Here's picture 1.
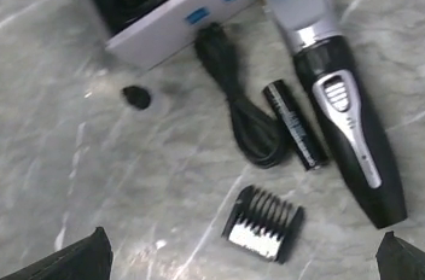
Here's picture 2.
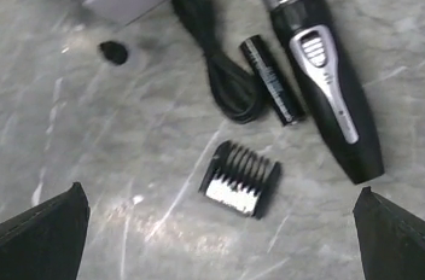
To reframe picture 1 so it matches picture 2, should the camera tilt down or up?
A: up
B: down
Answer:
B
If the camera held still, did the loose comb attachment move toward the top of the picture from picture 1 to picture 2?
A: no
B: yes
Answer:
B
